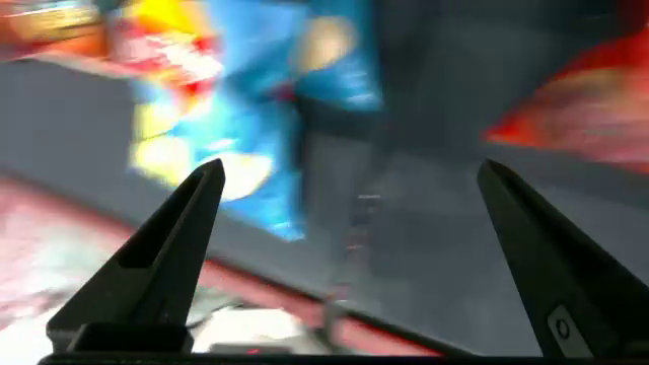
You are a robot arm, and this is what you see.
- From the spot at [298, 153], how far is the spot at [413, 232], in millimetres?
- 121 mm
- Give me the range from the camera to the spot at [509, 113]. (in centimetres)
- 27.8 cm
